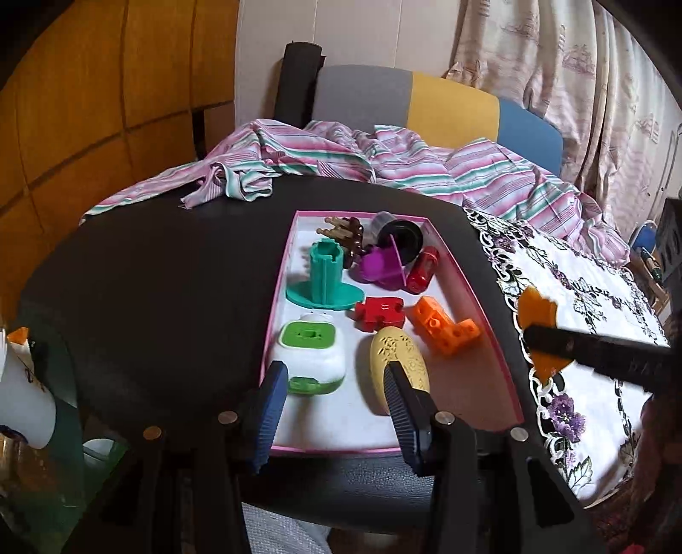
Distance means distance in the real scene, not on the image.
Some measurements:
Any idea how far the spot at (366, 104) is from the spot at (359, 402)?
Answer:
104.4 centimeters
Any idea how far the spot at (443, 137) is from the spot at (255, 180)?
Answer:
78.3 centimeters
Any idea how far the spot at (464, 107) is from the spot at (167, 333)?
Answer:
116.0 centimeters
